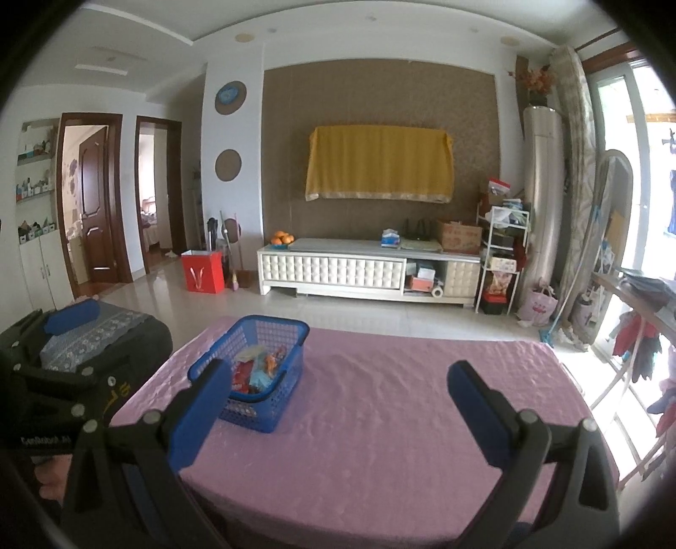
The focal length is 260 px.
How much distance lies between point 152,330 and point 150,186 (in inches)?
147.07

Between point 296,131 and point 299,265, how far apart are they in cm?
113.2

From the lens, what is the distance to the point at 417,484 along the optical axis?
12.77 inches

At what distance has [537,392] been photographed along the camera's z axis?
1.554 feet

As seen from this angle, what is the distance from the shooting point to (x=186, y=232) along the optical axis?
10.288ft

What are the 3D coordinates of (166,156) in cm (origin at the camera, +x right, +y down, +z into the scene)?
(-246.4, -183.7, 272.3)

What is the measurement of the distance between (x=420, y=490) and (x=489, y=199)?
188.7 centimetres

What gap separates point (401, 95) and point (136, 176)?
2901 mm

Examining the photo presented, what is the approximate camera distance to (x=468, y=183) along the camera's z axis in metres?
1.773

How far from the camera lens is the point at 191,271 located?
1.990m

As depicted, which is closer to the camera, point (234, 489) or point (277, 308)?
point (234, 489)

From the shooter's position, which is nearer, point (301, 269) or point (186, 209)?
point (301, 269)

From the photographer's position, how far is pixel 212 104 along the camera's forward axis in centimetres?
178.7

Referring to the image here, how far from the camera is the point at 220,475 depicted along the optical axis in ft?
1.057

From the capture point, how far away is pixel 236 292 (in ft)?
6.880

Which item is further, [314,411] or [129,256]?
[129,256]

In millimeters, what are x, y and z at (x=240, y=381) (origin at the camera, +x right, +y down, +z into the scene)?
(-215, 206, 504)

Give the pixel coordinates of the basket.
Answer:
[292,338]
